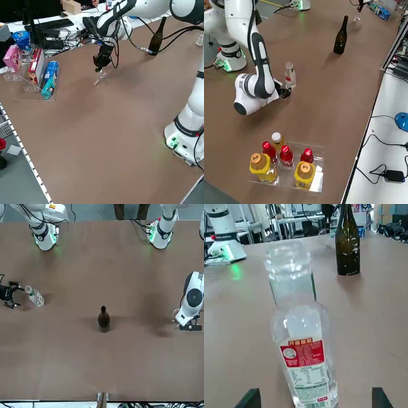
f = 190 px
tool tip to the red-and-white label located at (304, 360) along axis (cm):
4
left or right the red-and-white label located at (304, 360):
left
